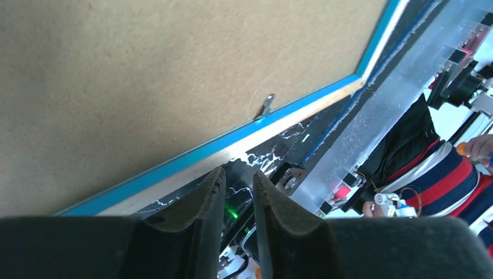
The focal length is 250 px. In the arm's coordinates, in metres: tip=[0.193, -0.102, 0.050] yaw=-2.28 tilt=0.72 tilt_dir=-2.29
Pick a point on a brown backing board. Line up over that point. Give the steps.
Brown backing board: pixel (134, 77)
Spot straight below the gripper: (221, 155)
Gap right in the picture ≈ -0.030 m
Gap up in the picture ≈ 0.069 m
Picture right, in the arm's axes = (cos(yaw), sin(yaw)) = (cos(-2.28), sin(-2.28)) = (-0.651, -0.759)
Picture up, in the arm's axes = (-sin(yaw), cos(yaw)) = (0.759, -0.651)
Move = gap right × picture right + gap up × picture up = -0.030 × (-0.651, -0.759) + 0.069 × (0.759, -0.651) = (0.072, -0.022) m
Target = tip + move = (0.193, -0.102) + (0.072, -0.022) = (0.265, -0.124) m
Distance to move = √(0.072² + (-0.022)²) = 0.075 m
Lined up before the move (within 0.02 m)? 0.075 ≥ 0.02, so no
